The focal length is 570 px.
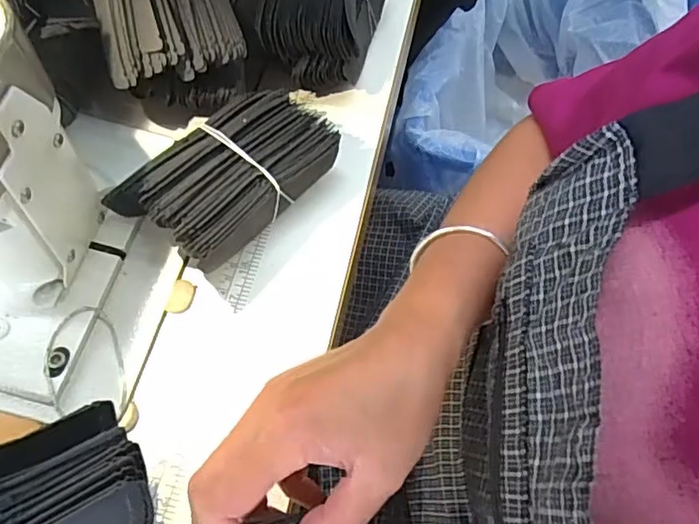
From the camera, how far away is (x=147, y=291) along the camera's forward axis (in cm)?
38.4

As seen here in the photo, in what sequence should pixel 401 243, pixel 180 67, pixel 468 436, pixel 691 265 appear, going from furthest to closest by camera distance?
pixel 401 243
pixel 180 67
pixel 468 436
pixel 691 265

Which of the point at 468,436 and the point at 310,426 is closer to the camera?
the point at 310,426

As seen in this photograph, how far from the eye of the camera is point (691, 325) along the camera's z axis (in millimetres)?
200

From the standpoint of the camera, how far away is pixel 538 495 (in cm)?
20.7

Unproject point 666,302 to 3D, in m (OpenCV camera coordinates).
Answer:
(0.114, 0.014, 0.206)

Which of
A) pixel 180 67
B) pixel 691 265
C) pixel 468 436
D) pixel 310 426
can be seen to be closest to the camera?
pixel 691 265

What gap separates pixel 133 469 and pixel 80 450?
30 millimetres

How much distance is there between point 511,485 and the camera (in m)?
0.228

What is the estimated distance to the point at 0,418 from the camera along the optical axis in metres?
0.339

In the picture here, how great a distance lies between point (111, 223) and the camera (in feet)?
1.266

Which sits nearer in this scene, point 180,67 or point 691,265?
point 691,265

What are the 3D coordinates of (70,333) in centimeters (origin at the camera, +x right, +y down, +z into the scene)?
(-17.6, 4.4, 35.8)

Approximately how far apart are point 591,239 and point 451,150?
0.449 metres

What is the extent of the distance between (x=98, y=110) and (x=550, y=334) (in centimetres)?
37.3

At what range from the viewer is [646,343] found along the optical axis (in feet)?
0.693

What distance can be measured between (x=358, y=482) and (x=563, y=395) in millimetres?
94

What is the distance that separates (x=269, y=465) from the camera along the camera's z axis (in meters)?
0.238

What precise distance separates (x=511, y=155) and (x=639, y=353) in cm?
19.7

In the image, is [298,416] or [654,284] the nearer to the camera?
[654,284]

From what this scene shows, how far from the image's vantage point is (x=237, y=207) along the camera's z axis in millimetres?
352

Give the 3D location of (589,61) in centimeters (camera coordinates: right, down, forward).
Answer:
(35.4, -29.7, 81.7)

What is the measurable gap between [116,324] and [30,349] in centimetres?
5.0
